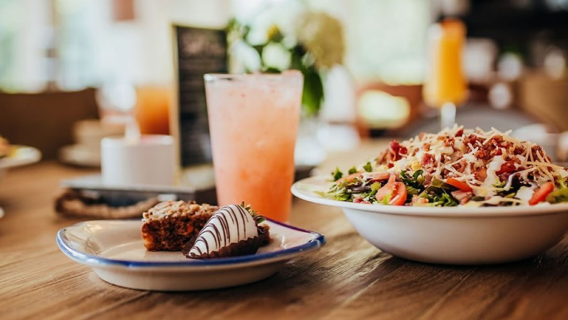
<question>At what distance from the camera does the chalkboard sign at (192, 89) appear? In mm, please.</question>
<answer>1192 millimeters</answer>
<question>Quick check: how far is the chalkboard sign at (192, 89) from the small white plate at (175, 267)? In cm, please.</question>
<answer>58.0 centimeters</answer>
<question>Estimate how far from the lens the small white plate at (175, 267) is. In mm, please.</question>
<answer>637 millimeters</answer>
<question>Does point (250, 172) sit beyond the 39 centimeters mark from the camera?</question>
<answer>Yes</answer>
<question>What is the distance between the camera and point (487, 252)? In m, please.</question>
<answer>0.701 meters</answer>
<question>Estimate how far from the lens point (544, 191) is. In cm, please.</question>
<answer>68.5 centimeters</answer>
